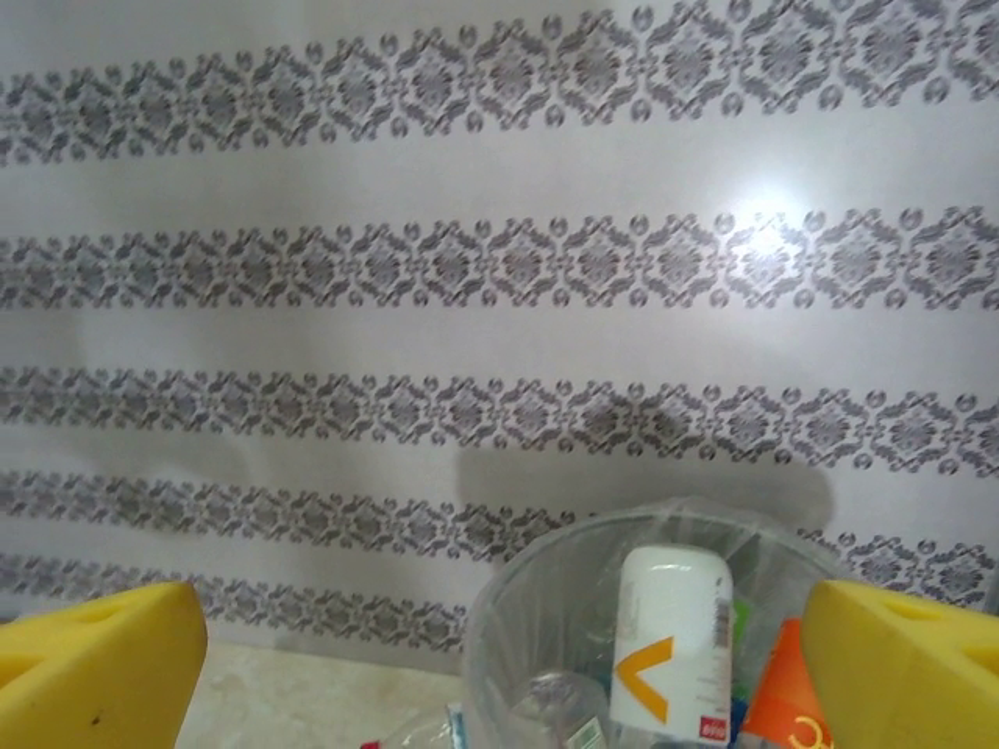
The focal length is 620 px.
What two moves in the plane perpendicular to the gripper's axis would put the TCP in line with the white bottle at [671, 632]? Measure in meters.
Move the gripper 0.097 m to the right and 0.204 m down.
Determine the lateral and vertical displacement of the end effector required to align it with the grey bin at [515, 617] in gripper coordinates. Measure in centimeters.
To center the grey bin at [515, 617] on the tool axis, the gripper moves 1.2 cm to the right and 26.7 cm down.
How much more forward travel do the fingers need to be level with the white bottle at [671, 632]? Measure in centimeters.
It's 17.8 cm.
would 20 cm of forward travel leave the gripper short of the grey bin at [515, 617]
yes
